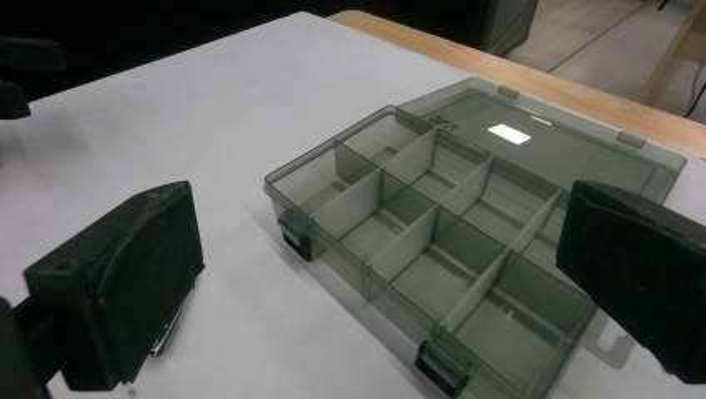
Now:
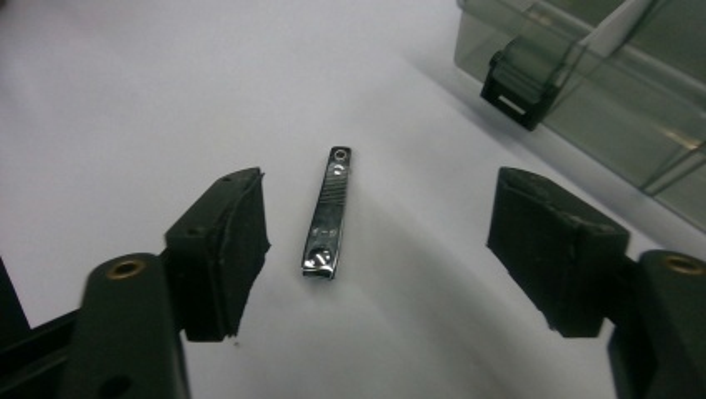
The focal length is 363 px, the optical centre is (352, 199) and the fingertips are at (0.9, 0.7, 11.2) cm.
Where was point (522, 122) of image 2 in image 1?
[302, 256]
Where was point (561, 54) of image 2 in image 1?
[304, 220]
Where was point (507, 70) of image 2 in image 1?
[285, 227]
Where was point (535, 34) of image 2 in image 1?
[293, 209]
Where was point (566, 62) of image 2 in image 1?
[308, 224]
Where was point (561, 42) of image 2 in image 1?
[302, 214]
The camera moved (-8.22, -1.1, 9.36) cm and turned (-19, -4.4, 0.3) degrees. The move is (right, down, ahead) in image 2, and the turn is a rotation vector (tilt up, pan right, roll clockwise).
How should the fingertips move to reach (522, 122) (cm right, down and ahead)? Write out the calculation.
In image 1: (302, 256)
Lens distortion: small
Without the rotation = (302, 256) rotated by (19, 4.4, -0.3) degrees = (330, 135)
Parallax in x = 330 - 522 = -192 px
Pixels from centre = 330 - 352 = -22 px
Depth = (focal length × move right - pixels from centre × move ahead) / parallax = (363 × (-8.22) - (-22) × 9.36) / (-192) = (-2983.86 - (-205.92)) / (-192) = -2777.94 / (-192) = 14.5 cm
Right of the camera = (x - centre x) × depth / focal length = (522 - 352) × 14.5 / 363 = 6.8 cm
Down from the camera = (y - centre y) × depth / focal length = (122 - 199) × 14.5 / 363 = -3.1 cm
Offset = (right, down, depth) - fingertips = (6.8, -3.1, 14.5) - (0.9, 0.7, 11.2) = (5.9, -3.8, 3.3) cm
If I closed now, would that point be between the fingertips? no
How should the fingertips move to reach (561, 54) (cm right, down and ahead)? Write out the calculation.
In image 1: (304, 220)
Lens distortion: small
Without the rotation = (304, 220) rotated by (19, 4.4, -0.3) degrees = (331, 97)
Parallax in x = 331 - 561 = -230 px
Pixels from centre = 331 - 352 = -21 px
Depth = (focal length × move right - pixels from centre × move ahead) / parallax = (363 × (-8.22) - (-21) × 9.36) / (-230) = (-2983.86 - (-196.56)) / (-230) = -2787.3 / (-230) = 12.1 cm
Right of the camera = (x - centre x) × depth / focal length = (561 - 352) × 12.1 / 363 = 7.0 cm
Down from the camera = (y - centre y) × depth / focal length = (54 - 199) × 12.1 / 363 = -4.8 cm
Offset = (right, down, depth) - fingertips = (7.0, -4.8, 12.1) - (0.9, 0.7, 11.2) = (6.1, -5.5, 0.9) cm
If I closed now, would that point be between the fingertips? no
